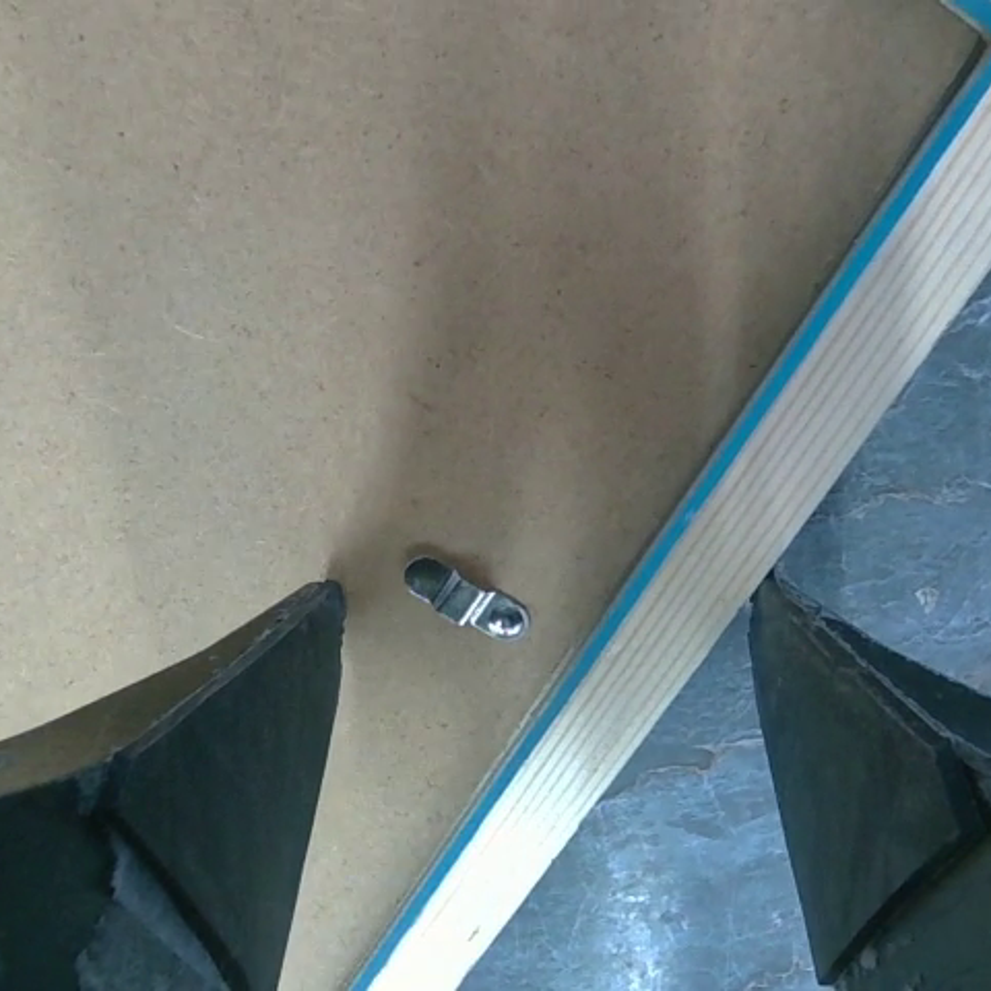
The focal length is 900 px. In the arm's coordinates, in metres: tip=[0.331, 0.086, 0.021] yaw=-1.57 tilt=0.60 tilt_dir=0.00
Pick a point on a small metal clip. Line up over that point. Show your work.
Small metal clip: pixel (477, 608)
Spot straight below the gripper: (546, 571)
Gap right in the image ≈ -0.012 m
Gap up in the image ≈ -0.006 m
Image right, in the arm's axes = (cos(yaw), sin(yaw)) = (cos(-1.57), sin(-1.57)) = (0.001, -1.000)
Image up, in the arm's axes = (-sin(yaw), cos(yaw)) = (1.000, 0.001)
Move = gap right × image right + gap up × image up = -0.012 × (0.001, -1.000) + (-0.006) × (1.000, 0.001) = (-0.006, 0.012) m
Goal = tip + move = (0.331, 0.086) + (-0.006, 0.012) = (0.325, 0.098) m
Length of the move = √((-0.006)² + 0.012²) = 0.013 m
Lined up before moving (within 0.02 m)? 0.013 < 0.02, so yes
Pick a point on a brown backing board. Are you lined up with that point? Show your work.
Brown backing board: pixel (209, 300)
Spot straight below the gripper: (546, 571)
Gap right in the image ≈ -0.055 m
Gap up in the image ≈ 0.048 m
Image right, in the arm's axes = (cos(yaw), sin(yaw)) = (cos(-1.57), sin(-1.57)) = (0.001, -1.000)
Image up, in the arm's axes = (-sin(yaw), cos(yaw)) = (1.000, 0.001)
Move = gap right × image right + gap up × image up = -0.055 × (0.001, -1.000) + 0.048 × (1.000, 0.001) = (0.048, 0.055) m
Goal = tip + move = (0.331, 0.086) + (0.048, 0.055) = (0.379, 0.141) m
Length of the move = √(0.048² + 0.055²) = 0.073 m
Lined up (within 0.02 m)? 0.073 ≥ 0.02, so no
